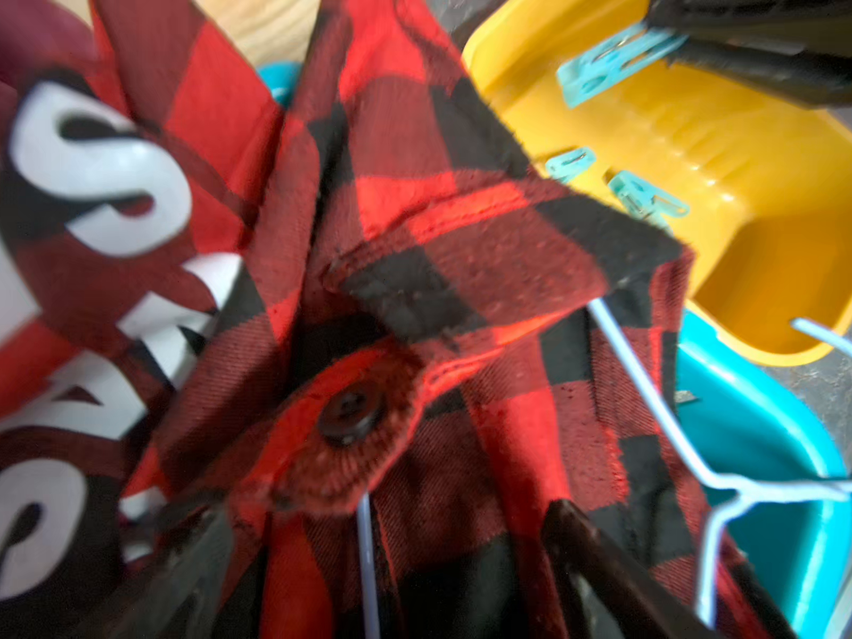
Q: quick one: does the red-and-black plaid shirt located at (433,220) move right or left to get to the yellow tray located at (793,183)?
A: Right
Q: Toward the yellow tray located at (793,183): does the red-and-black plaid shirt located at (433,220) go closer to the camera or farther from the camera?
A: Farther
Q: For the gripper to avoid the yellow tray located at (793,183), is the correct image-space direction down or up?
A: Down
